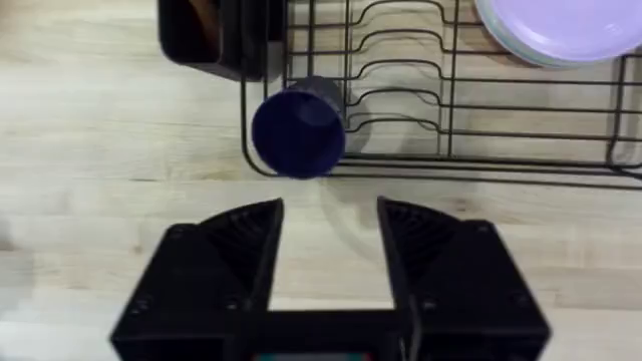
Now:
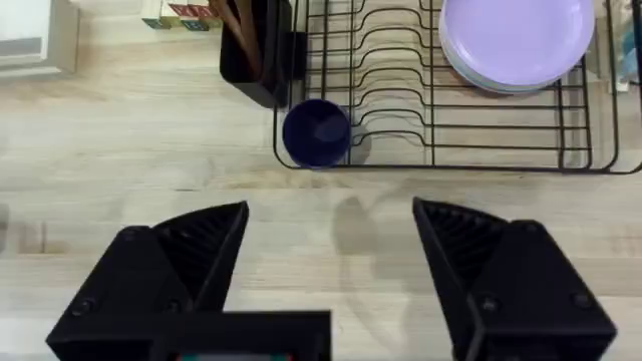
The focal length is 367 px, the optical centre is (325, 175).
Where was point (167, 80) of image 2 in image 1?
[105, 36]
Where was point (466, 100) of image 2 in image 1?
[498, 73]
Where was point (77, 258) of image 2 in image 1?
[28, 256]
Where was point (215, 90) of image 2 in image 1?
hidden
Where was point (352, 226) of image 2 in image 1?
[346, 227]
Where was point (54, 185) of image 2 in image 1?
out of view
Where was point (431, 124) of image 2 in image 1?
[450, 105]
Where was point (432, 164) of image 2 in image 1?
[447, 156]
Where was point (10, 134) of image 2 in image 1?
out of view
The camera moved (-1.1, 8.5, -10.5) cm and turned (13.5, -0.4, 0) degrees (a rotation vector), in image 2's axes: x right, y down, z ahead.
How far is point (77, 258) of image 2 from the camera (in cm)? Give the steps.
In image 1: (28, 256)
Lens distortion: small
Without the rotation = (28, 256) rotated by (-13.5, 0.4, 0) degrees = (7, 353)
Disparity in y = 353 − 258 = 95 px
Pixels from centre = 353 − 175 = 178 px
Depth = (focal length × move down − pixels from centre × move ahead) / disparity = (367 × 8.5 − 178 × (-10.5)) / 95 = (3119.5 − (-1869)) / 95 = 4988.5 / 95 = 52.5 cm
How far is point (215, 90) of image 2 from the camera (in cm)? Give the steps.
In image 1: hidden, so can't triangulate
Depth by eye ≈ 54.0 cm
